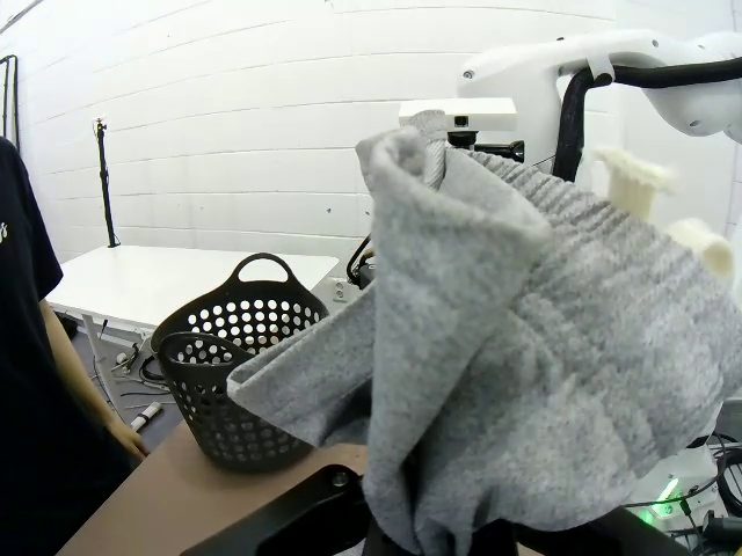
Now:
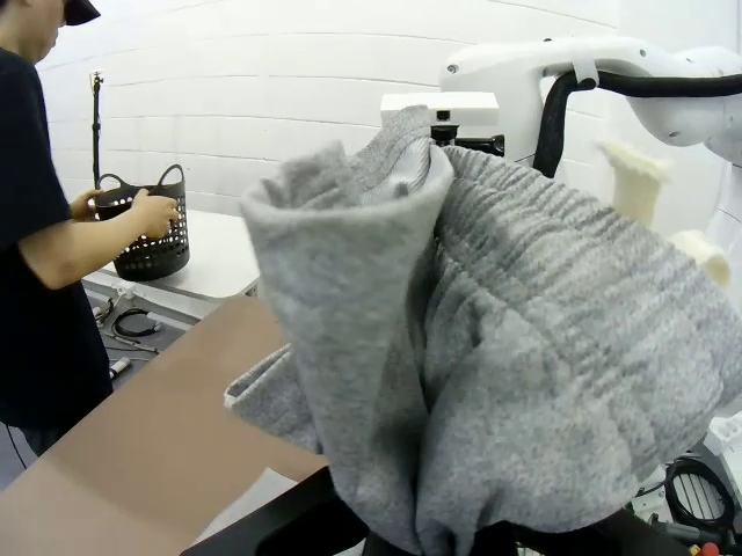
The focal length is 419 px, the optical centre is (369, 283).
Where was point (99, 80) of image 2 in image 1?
[102, 126]
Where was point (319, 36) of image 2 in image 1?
[319, 62]
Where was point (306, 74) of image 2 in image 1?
[310, 102]
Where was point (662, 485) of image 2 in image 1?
[715, 481]
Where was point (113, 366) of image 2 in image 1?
[144, 412]
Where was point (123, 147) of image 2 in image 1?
[134, 191]
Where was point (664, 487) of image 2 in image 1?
[717, 482]
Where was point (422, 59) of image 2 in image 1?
[425, 75]
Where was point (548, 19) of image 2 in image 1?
[551, 19]
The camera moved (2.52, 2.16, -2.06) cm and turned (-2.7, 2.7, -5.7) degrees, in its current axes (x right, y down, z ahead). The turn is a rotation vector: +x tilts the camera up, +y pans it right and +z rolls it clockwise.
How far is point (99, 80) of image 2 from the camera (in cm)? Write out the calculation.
In image 1: (102, 126)
Lens distortion: too large to triangulate
Depth by eye ≈ 141.5 cm
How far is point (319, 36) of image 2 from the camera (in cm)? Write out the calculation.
In image 1: (319, 62)
Lens distortion: too large to triangulate
Depth by eye ≈ 156.7 cm
